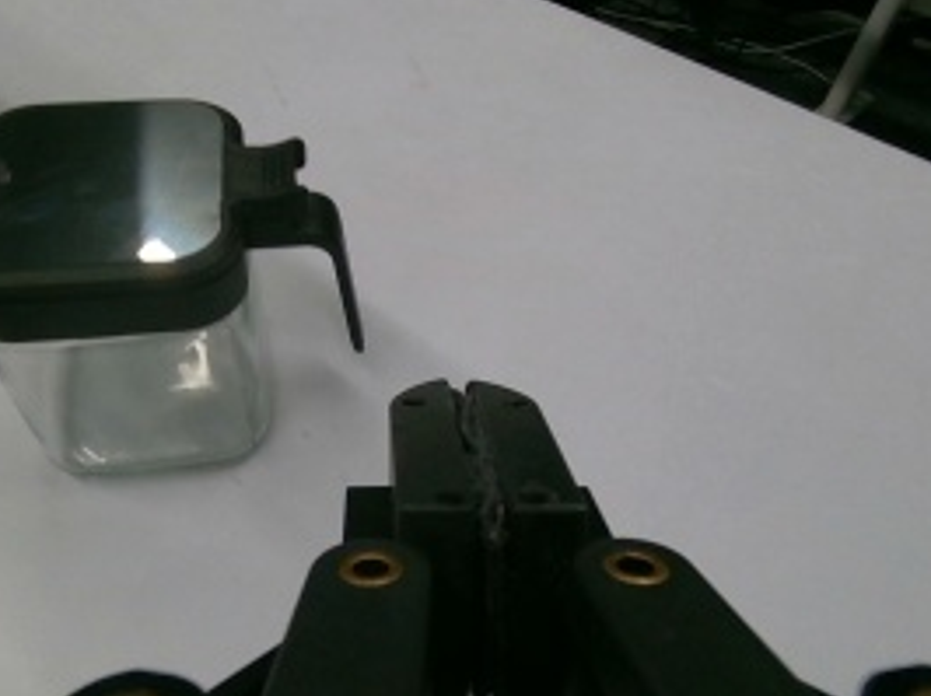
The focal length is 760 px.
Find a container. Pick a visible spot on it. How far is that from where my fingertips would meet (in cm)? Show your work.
Where the fingertips would meet: at (454, 435), depth ≈ 11.2 cm
Container: at (103, 225), depth ≈ 18.5 cm
Forward = object depth - fingertip depth = 18.5 - 11.2 = 7.3 cm
Right of the fingertips ≈ -8.0 cm
Down from the fingertips ≈ -4.7 cm
Straight-line distance = √(forward² + right² + down²) = √(7.3² + (-8.0)² + (-4.7)²) = 11.8 cm
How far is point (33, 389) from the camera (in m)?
0.202
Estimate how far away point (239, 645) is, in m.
0.211
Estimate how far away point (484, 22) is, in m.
0.428
